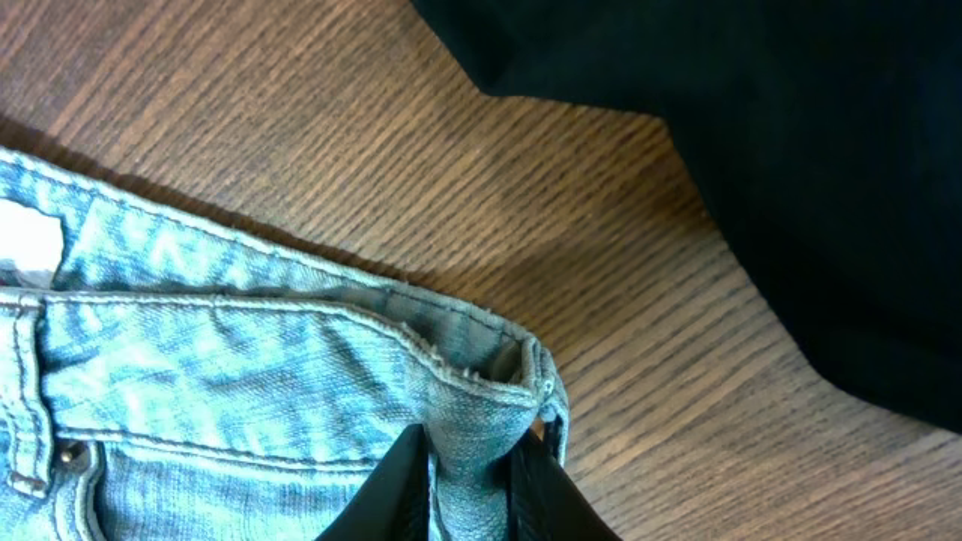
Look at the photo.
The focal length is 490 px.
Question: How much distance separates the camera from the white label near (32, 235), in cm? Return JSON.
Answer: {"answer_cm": 12}

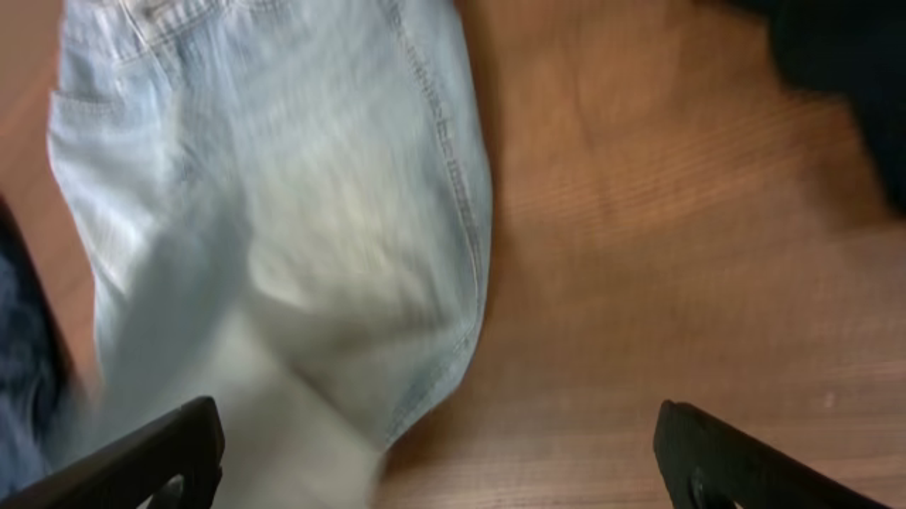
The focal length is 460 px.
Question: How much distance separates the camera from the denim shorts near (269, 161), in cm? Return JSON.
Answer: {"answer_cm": 33}

